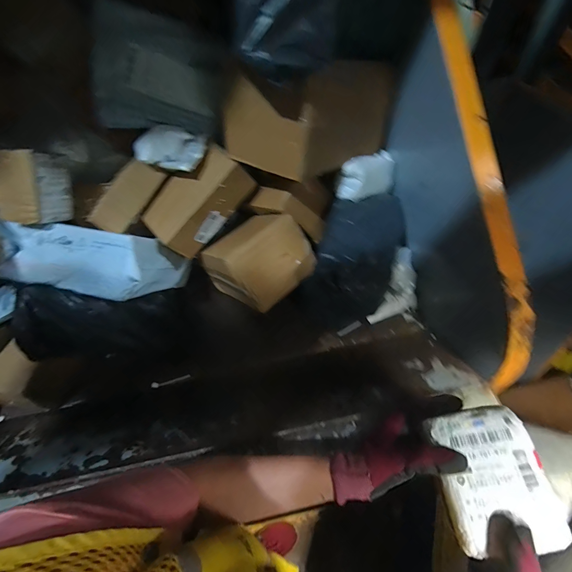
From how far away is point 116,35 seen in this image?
0.56 m

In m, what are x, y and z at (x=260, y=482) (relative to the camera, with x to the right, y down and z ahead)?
(-0.029, 0.223, 0.369)

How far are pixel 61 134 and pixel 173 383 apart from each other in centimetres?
55.1

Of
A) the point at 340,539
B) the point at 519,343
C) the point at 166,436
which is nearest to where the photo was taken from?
the point at 519,343

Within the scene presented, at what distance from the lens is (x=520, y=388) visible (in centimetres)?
141.9

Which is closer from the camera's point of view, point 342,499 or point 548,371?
point 342,499

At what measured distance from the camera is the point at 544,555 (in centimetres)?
27.8

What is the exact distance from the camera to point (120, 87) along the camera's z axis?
622mm

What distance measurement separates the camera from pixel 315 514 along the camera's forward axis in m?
1.10

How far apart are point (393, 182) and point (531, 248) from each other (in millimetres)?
724

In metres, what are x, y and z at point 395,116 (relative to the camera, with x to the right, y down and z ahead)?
(0.225, -0.348, 0.667)

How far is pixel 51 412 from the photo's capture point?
0.65m

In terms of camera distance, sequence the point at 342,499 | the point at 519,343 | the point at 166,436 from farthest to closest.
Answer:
the point at 166,436
the point at 519,343
the point at 342,499

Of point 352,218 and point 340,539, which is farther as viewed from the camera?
point 340,539

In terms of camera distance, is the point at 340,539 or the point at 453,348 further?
the point at 340,539

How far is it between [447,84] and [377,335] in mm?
471

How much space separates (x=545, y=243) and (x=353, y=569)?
1.24 meters

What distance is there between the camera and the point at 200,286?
0.82 metres

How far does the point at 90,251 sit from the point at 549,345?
153.3cm

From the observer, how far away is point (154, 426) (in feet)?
1.88

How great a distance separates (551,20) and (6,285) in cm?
283.8

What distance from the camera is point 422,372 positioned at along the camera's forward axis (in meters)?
0.58

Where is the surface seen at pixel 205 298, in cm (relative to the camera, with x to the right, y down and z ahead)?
(-20.0, 3.1, 81.2)
